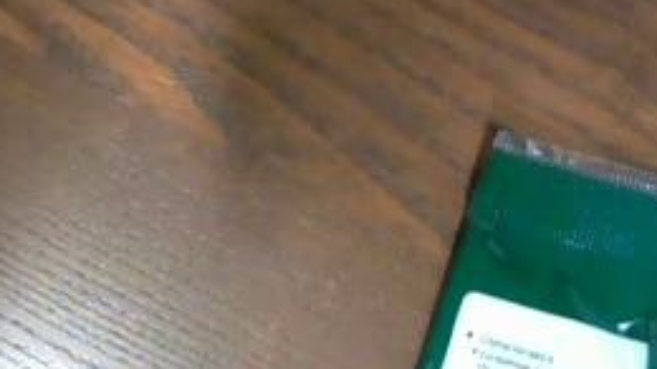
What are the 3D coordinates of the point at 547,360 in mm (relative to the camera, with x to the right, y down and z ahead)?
(56, 47, 231)

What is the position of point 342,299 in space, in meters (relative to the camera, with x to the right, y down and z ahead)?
(0.003, 0.032, 0.237)

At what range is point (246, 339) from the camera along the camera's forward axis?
9.19 inches

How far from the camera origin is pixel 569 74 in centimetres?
24.4

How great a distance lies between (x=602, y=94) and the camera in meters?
0.245

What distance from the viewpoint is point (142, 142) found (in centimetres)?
23.0

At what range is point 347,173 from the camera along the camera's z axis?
0.237 m

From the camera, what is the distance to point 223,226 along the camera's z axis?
0.763ft

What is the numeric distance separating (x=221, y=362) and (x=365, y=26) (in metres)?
0.104

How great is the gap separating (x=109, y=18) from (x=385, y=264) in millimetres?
105

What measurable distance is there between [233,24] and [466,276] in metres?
0.095

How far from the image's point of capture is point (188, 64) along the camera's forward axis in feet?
0.759

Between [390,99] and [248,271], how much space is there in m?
0.063

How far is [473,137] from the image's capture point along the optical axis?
0.241 m

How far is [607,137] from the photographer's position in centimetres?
24.5

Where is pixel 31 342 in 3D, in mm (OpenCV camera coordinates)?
(-85, 45, 226)

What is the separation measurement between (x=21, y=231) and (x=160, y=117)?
0.052 m

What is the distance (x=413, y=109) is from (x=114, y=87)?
85 millimetres
